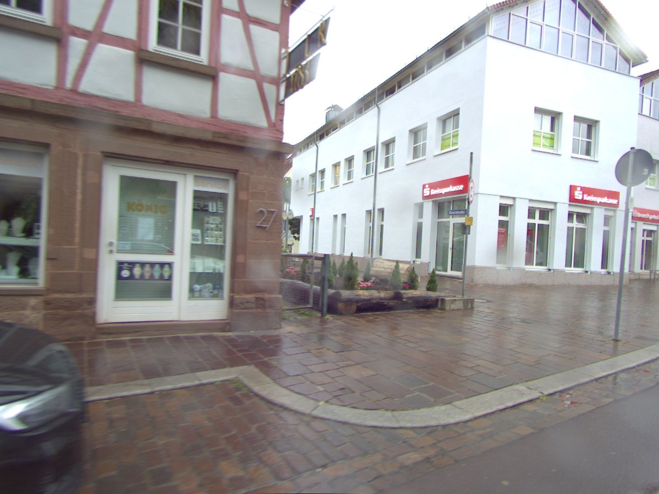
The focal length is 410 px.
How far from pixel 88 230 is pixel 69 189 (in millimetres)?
539

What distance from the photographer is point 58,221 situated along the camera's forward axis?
4978 mm

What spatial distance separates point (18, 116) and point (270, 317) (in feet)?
13.7

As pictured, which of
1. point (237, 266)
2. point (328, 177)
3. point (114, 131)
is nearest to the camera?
point (114, 131)

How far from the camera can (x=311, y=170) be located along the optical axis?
32480 millimetres

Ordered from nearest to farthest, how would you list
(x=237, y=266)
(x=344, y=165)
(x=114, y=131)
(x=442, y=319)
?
(x=114, y=131) → (x=237, y=266) → (x=442, y=319) → (x=344, y=165)

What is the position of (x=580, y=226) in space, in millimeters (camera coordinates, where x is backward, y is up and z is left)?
(-18043, 858, -10783)

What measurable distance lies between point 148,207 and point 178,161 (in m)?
0.79

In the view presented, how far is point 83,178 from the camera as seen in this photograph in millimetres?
5088

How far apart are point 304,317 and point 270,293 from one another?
1.39m

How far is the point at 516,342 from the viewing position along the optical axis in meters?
16.1

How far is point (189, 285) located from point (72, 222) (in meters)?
1.78

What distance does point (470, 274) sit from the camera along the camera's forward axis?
15412 millimetres

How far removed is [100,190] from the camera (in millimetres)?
5330

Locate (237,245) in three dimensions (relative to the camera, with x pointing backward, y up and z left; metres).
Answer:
(-6.15, 0.03, 1.41)

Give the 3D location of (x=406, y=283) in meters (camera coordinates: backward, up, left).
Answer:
(-10.83, -0.92, -2.02)

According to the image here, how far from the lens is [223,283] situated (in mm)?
6166

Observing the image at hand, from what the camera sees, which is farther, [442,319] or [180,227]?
[442,319]

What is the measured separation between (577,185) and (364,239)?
10603 millimetres

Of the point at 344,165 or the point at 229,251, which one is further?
the point at 344,165

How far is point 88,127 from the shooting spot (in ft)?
16.8

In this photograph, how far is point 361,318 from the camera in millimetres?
7875

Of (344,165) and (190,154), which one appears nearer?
(190,154)
